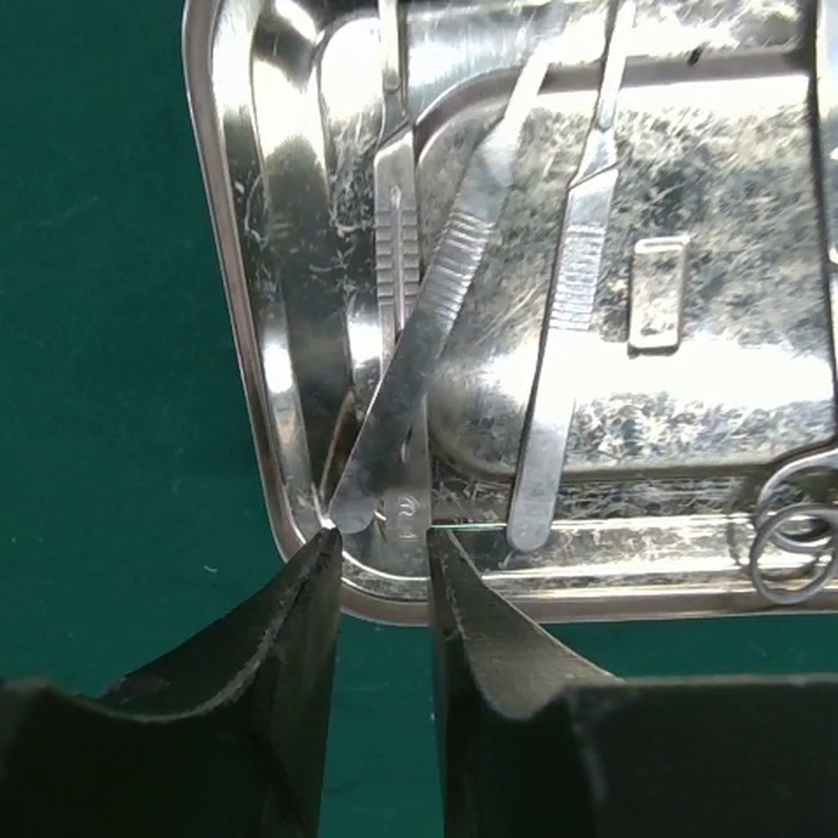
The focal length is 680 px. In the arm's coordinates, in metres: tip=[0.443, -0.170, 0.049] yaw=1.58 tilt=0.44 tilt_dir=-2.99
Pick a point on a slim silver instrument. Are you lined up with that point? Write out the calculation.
Slim silver instrument: at (573, 288)
Going straight down, the gripper lands at: (397, 479)
Offset right in the image: about 0.040 m
Offset up in the image: about 0.049 m
Image right, in the arm's axes = (cos(yaw), sin(yaw)) = (cos(1.58), sin(1.58)) = (-0.009, 1.000)
Image up, in the arm's axes = (-sin(yaw), cos(yaw)) = (-1.000, -0.009)
Move = offset right * image right + offset up * image up = 0.040 * (-0.009, 1.000) + 0.049 * (-1.000, -0.009) = (-0.049, 0.040) m
Goal = tip + move = (0.443, -0.170) + (-0.049, 0.040) = (0.394, -0.130) m
Length of the move = sqrt((-0.049)^2 + 0.040^2) = 0.063 m
Lined up (within 0.02 m)? 0.063 >= 0.02, so no
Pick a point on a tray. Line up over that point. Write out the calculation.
Tray: at (678, 432)
Going straight down, the gripper lands at: (397, 479)
Offset right in the image: about 0.069 m
Offset up in the image: about 0.014 m
Image right, in the arm's axes = (cos(yaw), sin(yaw)) = (cos(1.58), sin(1.58)) = (-0.009, 1.000)
Image up, in the arm's axes = (-sin(yaw), cos(yaw)) = (-1.000, -0.009)
Move = offset right * image right + offset up * image up = 0.069 * (-0.009, 1.000) + 0.014 * (-1.000, -0.009) = (-0.015, 0.069) m
Goal = tip + move = (0.443, -0.170) + (-0.015, 0.069) = (0.428, -0.101) m
Length of the move = sqrt((-0.015)^2 + 0.069^2) = 0.071 m
Lined up already (within 0.02 m)? 0.071 >= 0.02, so no
